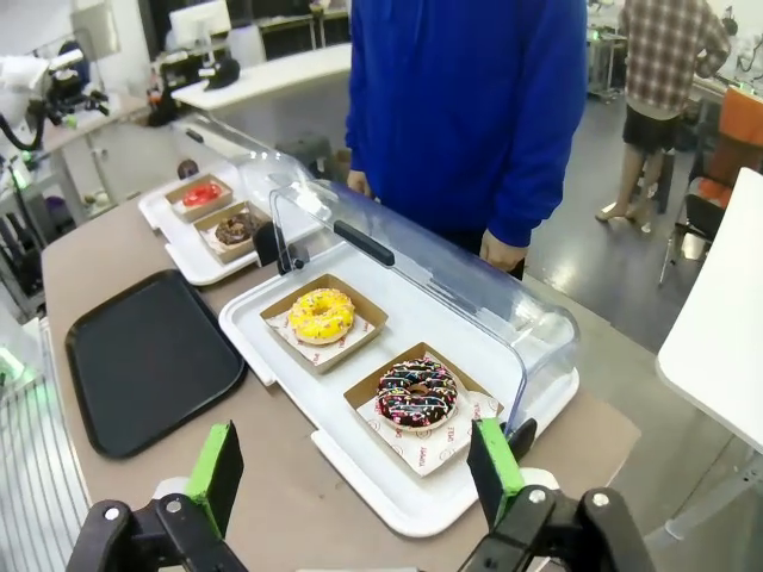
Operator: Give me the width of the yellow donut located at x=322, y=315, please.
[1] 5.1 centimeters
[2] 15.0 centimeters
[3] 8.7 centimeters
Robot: 3
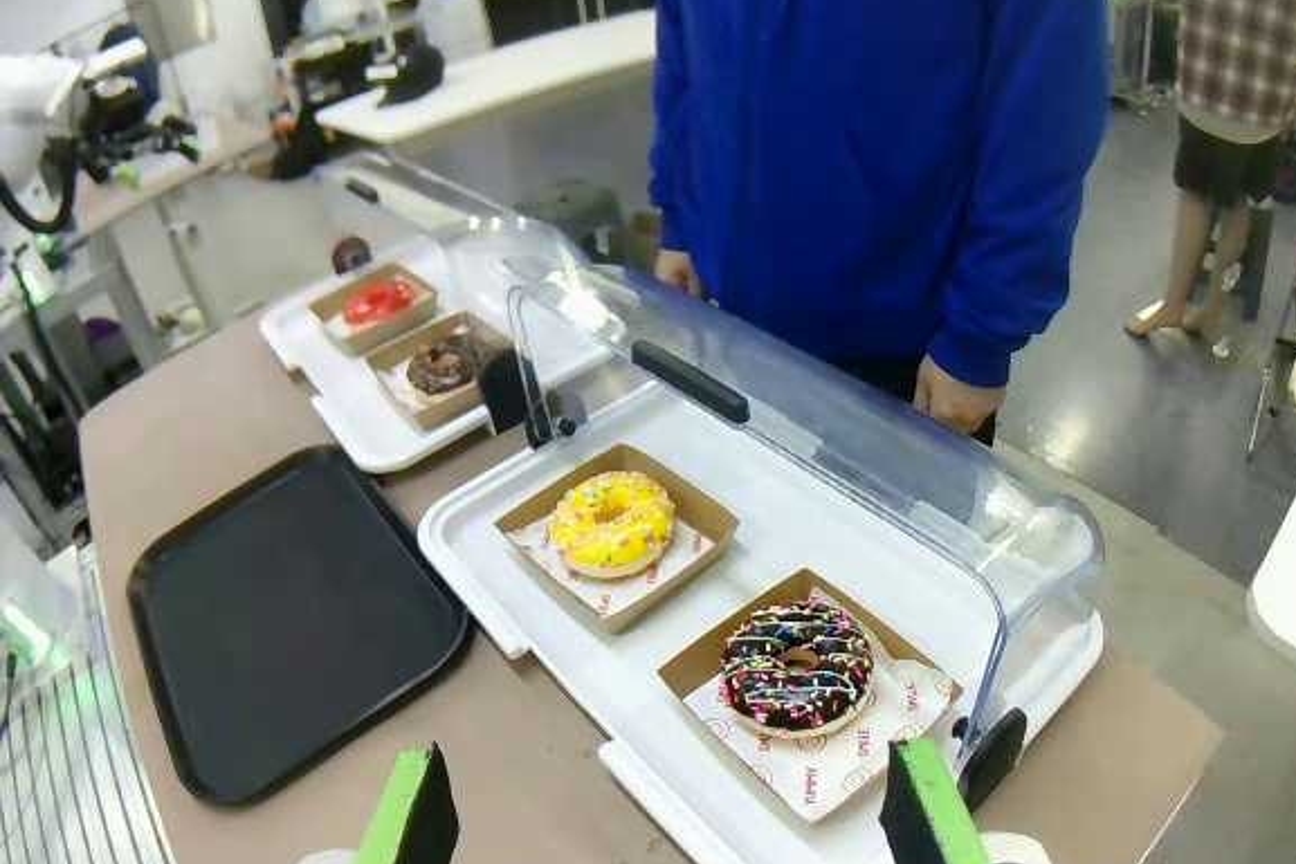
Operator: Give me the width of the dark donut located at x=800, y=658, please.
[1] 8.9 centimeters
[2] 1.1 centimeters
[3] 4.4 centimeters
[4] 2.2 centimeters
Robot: 1
